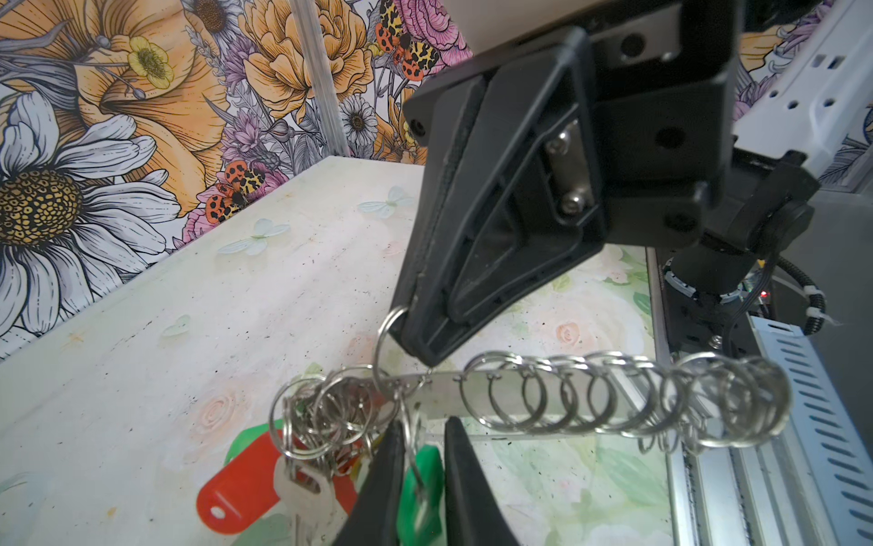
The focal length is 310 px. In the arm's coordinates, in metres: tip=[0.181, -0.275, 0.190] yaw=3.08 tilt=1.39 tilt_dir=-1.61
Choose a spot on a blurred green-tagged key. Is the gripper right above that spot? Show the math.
Blurred green-tagged key: at (421, 492)
Going straight down, the gripper lands at: (422, 440)
Offset right in the picture ~ 0.000 m
Offset up in the picture ~ -0.013 m
Picture right, in the arm's axes = (cos(yaw), sin(yaw)) = (cos(3.08), sin(3.08)) = (-0.998, 0.062)
Picture up, in the arm's axes = (-sin(yaw), cos(yaw)) = (-0.062, -0.998)
Move = offset right * picture right + offset up * picture up = 0.000 * (-0.998, 0.062) + (-0.013) * (-0.062, -0.998) = (0.001, 0.013) m
Target = tip + move = (0.181, -0.275) + (0.001, 0.013) = (0.182, -0.262) m
Distance to move = sqrt(0.001**2 + 0.013**2) = 0.013 m
Lined up (within 0.02 m)? 0.013 < 0.02, so yes
